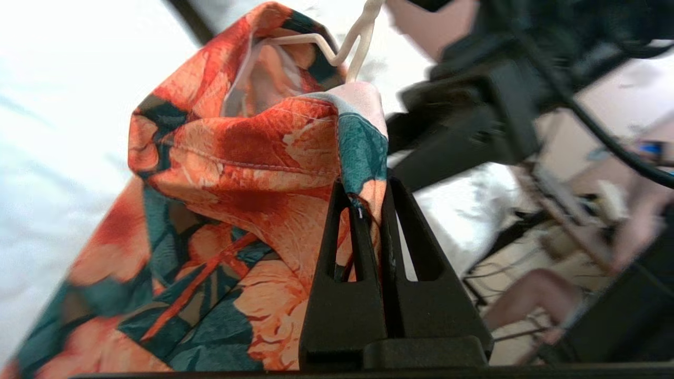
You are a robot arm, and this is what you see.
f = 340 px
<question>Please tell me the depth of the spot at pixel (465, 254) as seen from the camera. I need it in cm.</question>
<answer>103.8cm</answer>
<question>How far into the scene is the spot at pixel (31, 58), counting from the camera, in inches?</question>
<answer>18.4in</answer>
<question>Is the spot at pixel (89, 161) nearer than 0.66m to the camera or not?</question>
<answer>yes</answer>
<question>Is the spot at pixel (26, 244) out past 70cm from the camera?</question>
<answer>no</answer>
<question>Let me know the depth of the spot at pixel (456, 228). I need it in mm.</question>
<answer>1036mm</answer>
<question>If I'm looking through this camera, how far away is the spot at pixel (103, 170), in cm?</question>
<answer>43.7cm</answer>
